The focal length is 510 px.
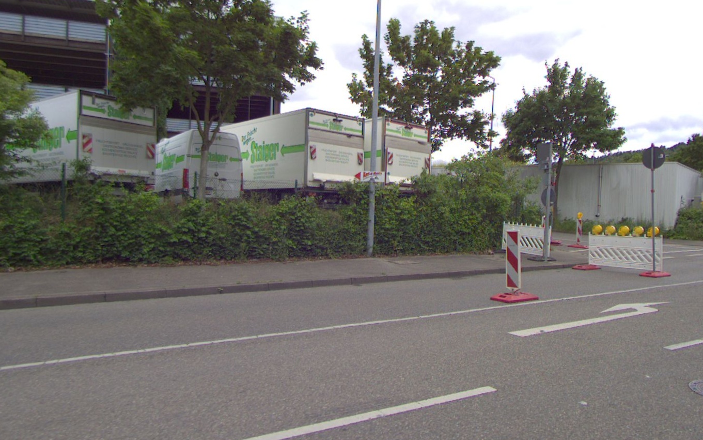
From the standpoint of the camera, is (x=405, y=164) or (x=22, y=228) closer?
(x=22, y=228)

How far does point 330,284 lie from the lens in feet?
33.5

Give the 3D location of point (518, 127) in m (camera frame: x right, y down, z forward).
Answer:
(11.60, -6.19, 35.58)

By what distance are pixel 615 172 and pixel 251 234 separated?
30567mm

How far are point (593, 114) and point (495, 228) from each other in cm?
1894

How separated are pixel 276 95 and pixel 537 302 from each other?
8333 mm

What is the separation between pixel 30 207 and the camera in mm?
11270

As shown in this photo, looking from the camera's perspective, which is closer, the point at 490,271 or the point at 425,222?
the point at 490,271

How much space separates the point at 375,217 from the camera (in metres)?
15.5

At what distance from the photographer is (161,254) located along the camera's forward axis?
1186 centimetres

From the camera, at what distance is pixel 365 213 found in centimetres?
1521

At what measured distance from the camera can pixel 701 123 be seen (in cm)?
6137

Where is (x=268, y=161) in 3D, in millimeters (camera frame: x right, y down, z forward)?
(-2964, -1994, 17967)

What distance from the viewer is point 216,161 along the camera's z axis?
1575 cm

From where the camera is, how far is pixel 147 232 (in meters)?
11.7

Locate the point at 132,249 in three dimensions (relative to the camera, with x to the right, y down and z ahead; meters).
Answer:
(-5.02, 0.66, 11.53)

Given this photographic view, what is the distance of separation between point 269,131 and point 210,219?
20.1 feet

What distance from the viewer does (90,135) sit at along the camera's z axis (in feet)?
43.6

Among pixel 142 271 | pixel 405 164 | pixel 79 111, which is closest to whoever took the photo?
pixel 142 271

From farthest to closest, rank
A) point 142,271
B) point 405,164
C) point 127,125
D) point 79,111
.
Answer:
1. point 405,164
2. point 127,125
3. point 79,111
4. point 142,271

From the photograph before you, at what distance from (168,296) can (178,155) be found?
8184mm

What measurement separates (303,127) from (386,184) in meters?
3.23
